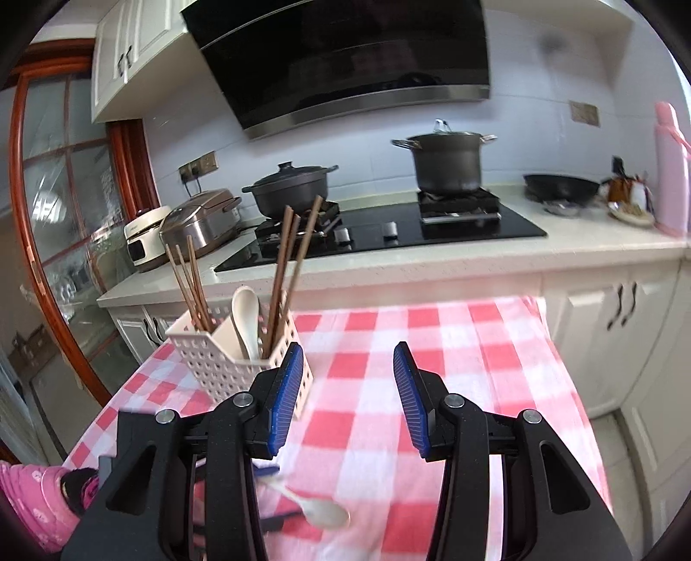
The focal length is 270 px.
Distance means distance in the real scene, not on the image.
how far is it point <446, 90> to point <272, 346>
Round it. They're about 90 centimetres apart.
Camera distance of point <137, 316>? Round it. It's roughly 75 centimetres from the lens.
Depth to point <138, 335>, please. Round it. Its depth is about 81 centimetres.
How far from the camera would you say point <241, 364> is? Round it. Its depth is about 26 centimetres.
